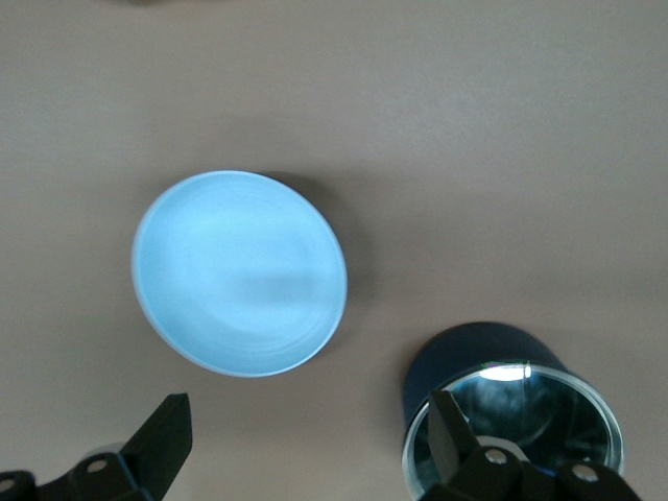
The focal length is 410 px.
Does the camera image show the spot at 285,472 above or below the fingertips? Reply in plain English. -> In the camera image, the spot at 285,472 is below the fingertips.
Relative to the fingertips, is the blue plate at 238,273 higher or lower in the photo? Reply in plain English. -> The blue plate at 238,273 is higher in the photo.
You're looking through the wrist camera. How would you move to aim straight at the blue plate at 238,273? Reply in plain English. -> Approximately 83 mm to the left and 12 mm up.
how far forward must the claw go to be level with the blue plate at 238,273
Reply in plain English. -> I'd say 234 mm.
